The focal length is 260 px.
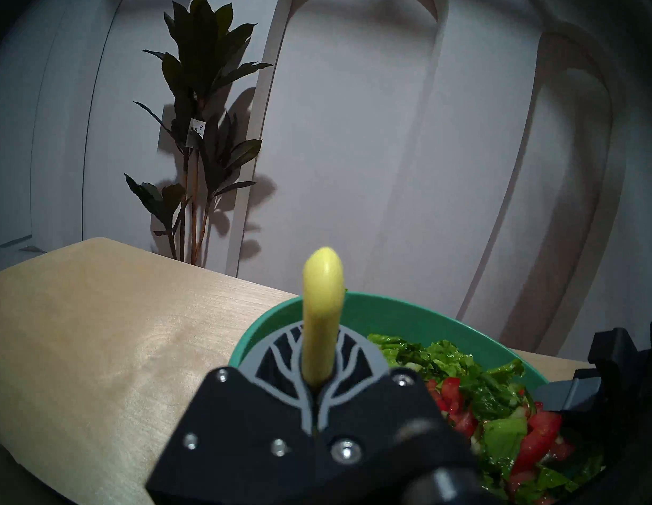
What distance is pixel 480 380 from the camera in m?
0.16

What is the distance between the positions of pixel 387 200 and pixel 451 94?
1.935 ft

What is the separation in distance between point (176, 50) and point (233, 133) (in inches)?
30.14

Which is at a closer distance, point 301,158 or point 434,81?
point 434,81

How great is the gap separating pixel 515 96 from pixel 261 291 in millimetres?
1453

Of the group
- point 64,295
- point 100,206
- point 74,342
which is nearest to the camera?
point 74,342

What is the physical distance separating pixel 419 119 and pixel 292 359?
1416 millimetres

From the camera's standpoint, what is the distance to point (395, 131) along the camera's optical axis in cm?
131.8

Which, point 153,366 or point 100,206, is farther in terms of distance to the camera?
point 100,206

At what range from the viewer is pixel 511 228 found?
1411mm

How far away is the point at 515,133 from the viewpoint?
1106 mm

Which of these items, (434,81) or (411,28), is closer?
(434,81)

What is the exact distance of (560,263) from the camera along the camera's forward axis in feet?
4.68

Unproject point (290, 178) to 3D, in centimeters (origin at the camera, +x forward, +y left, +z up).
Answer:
(144.1, 20.1, 41.9)

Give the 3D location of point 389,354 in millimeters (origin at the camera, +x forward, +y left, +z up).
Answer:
(219, -55, -88)

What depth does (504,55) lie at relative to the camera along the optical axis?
1.01 metres

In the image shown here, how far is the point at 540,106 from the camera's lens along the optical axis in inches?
47.95

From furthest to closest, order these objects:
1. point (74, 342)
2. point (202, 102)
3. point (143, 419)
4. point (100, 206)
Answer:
point (100, 206) → point (202, 102) → point (74, 342) → point (143, 419)

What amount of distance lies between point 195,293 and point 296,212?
3.938 feet

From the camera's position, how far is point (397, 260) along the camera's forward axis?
1328mm

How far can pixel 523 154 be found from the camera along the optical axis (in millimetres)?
1301

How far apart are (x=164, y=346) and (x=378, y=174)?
1.34m

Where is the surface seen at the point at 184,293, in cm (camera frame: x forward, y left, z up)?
(31.6, 18.1, -5.3)
